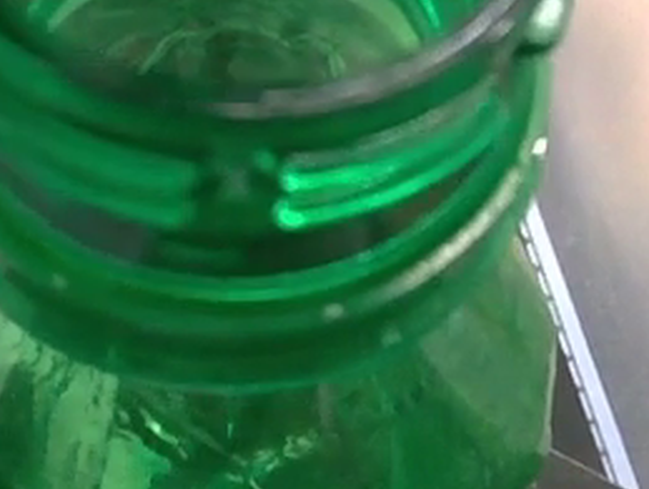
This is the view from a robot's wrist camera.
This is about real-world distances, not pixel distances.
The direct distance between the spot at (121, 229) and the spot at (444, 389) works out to four centimetres.
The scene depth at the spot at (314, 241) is eight centimetres.
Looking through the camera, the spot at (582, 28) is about forty centimetres away.
